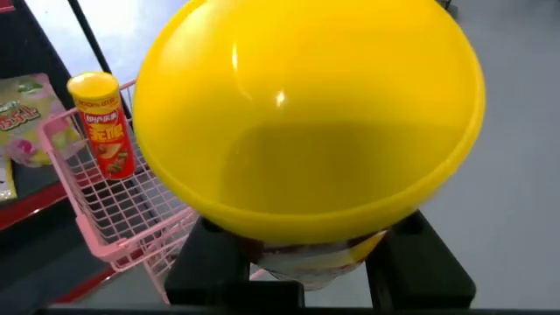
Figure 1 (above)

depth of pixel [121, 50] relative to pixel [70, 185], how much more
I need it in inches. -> About 50.9 inches.
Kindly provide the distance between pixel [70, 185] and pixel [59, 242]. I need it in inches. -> About 26.4 inches.
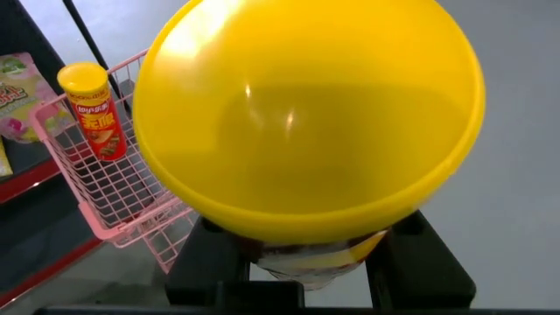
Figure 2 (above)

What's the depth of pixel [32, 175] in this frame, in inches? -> About 27.3 inches.
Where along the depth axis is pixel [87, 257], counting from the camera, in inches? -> About 41.2 inches.
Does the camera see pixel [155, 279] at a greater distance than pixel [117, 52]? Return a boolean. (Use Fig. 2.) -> False
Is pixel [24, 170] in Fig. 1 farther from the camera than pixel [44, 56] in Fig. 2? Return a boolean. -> False
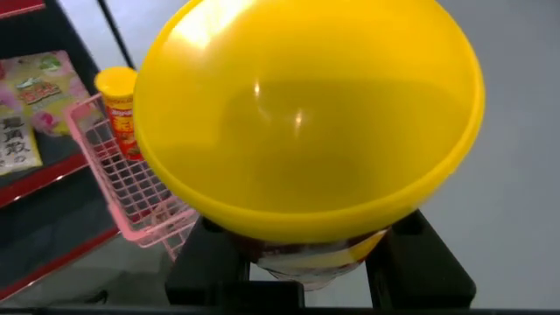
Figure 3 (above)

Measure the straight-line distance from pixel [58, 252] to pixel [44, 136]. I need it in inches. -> About 18.4 inches.
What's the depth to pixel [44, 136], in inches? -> About 28.7 inches.
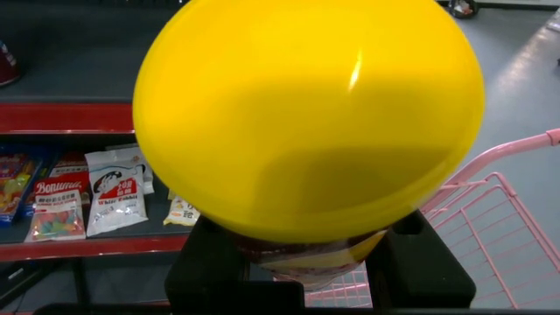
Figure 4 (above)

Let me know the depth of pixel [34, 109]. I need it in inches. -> About 14.5 inches.
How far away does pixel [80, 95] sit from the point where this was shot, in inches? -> About 14.8 inches.
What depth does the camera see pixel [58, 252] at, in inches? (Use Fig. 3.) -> About 38.2 inches.
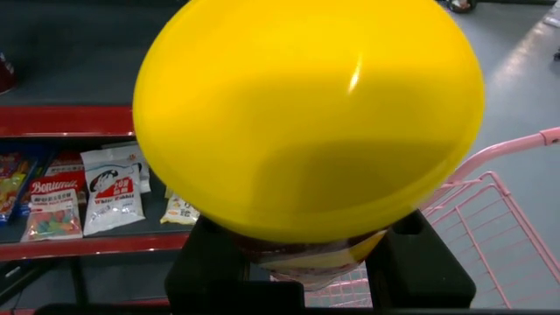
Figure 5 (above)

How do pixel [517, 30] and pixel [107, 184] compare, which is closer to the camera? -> Pixel [107, 184].
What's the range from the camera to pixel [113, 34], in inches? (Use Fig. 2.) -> About 61.2 inches.
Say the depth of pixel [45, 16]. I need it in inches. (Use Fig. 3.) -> About 28.3 inches.
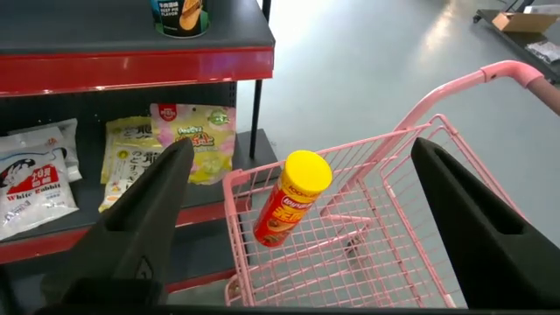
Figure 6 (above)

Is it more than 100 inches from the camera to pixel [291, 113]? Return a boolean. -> False
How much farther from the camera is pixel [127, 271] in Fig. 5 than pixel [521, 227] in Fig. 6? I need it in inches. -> 36.3 inches.
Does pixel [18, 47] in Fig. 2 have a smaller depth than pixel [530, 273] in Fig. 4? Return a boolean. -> True
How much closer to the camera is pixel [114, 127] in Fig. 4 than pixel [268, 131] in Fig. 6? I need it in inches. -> 45.0 inches.
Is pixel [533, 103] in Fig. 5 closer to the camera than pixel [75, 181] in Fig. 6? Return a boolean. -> False
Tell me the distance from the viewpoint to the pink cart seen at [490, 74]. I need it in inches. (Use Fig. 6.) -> About 20.6 inches.
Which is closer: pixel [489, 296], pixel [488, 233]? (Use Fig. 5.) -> Pixel [489, 296].
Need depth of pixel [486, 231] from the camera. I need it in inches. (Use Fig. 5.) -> About 53.5 inches.
